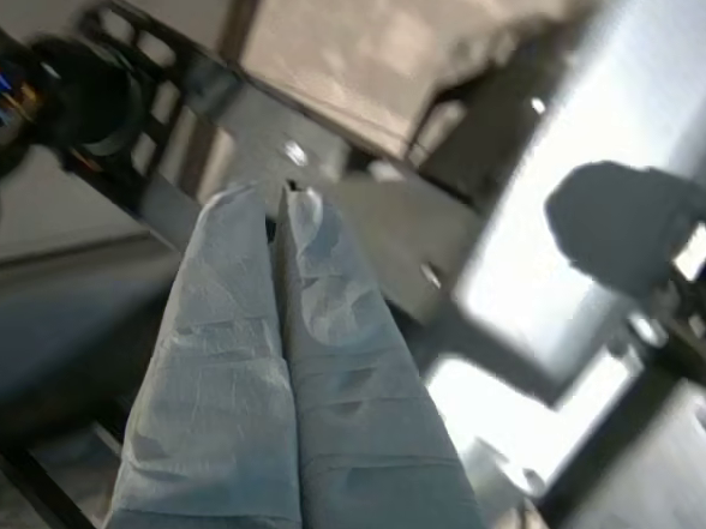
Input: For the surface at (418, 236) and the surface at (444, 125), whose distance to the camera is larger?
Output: the surface at (444, 125)
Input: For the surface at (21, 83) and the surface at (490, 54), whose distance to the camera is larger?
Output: the surface at (490, 54)
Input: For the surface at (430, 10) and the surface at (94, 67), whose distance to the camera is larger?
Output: the surface at (430, 10)
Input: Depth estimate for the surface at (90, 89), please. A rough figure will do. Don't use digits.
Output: fifty-two centimetres
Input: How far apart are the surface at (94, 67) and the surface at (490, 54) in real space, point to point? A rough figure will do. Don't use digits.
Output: eighty centimetres
